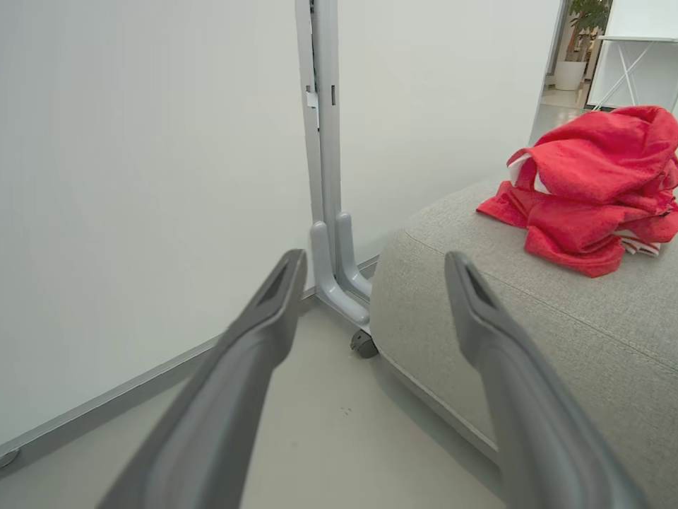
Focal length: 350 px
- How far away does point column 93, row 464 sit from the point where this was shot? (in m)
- 0.534m
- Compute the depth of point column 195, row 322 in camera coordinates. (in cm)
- 62.3cm
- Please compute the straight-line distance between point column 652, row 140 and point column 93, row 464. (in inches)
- 32.9in
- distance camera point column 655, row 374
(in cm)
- 27.4cm
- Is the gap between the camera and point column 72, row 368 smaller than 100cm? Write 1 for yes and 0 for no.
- 1
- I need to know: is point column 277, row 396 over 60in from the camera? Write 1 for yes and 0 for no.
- 0
